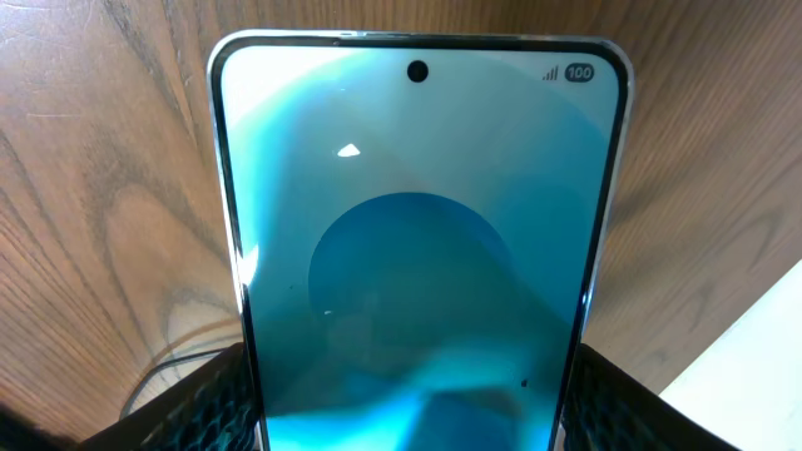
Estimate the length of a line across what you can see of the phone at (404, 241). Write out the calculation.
Actual size ≈ 7.1 cm
Opposite edges: (229, 241), (600, 241)
Size in pixels = 600 - 229 = 371 px
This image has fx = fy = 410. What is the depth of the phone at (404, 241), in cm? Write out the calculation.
Depth = focal length × actual size / size in pixels = 410 × 7.1 / 371 = 7.8 cm
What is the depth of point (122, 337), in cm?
27.9
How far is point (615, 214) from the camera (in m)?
0.30
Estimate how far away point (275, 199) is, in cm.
7.6
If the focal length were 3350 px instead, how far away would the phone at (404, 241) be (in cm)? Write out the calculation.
Depth = focal length × actual size / size in pixels = 3350 × 7.1 / 371 = 64.1 cm
